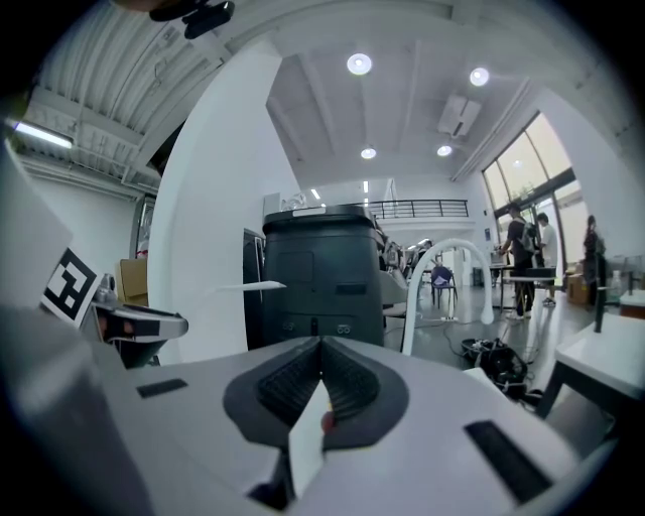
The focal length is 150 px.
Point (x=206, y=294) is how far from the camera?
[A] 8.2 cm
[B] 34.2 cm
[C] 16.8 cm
[B] 34.2 cm
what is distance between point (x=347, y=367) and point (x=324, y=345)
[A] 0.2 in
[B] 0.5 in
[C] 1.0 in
[C] 1.0 in
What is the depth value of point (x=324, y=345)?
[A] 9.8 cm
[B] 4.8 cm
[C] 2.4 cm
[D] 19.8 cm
[A] 9.8 cm
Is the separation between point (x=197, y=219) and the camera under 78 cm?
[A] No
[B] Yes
[B] Yes
